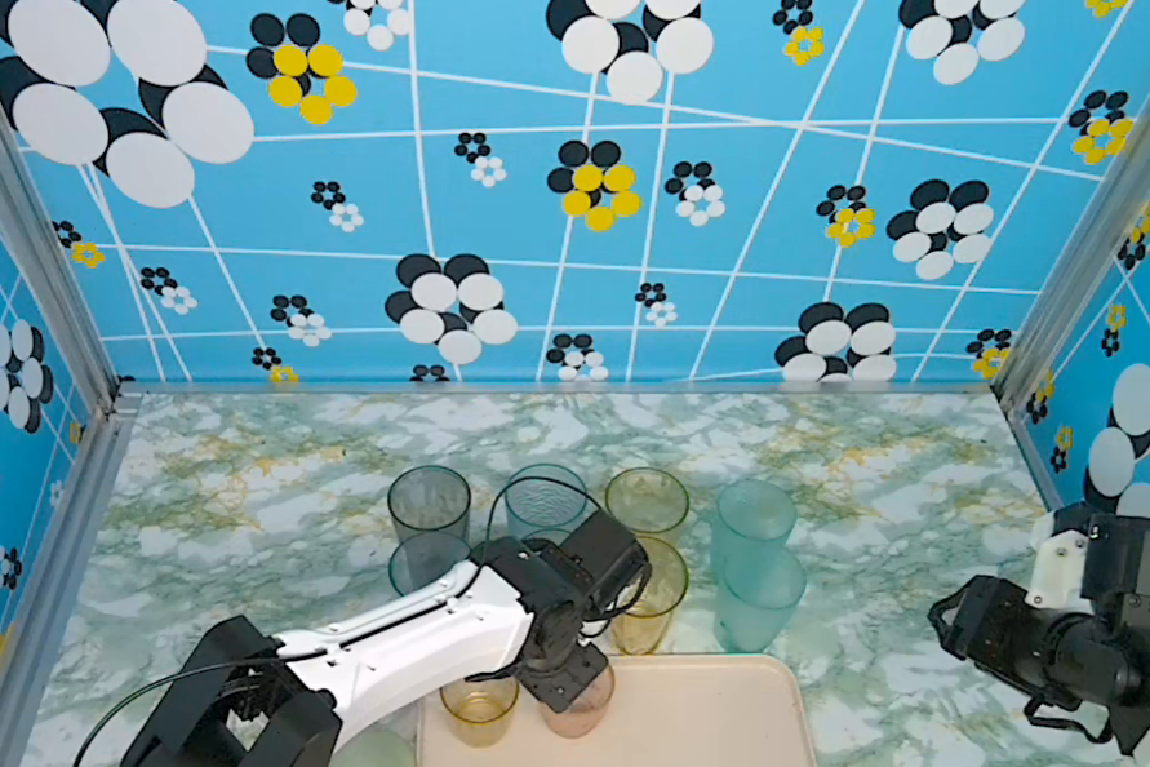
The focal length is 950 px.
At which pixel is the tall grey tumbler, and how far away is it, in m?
(444, 499), 0.965 m
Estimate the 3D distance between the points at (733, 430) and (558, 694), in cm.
51.1
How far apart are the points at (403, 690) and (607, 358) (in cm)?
76.3
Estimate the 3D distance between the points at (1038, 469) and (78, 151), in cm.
119.7
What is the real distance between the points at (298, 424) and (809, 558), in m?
0.63
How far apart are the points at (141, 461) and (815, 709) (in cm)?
82.2
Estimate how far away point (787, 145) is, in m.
1.01
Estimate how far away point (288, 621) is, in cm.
101.4
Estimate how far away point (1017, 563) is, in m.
1.06
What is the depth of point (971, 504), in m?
1.11
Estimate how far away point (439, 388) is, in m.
1.26
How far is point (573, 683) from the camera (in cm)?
81.0
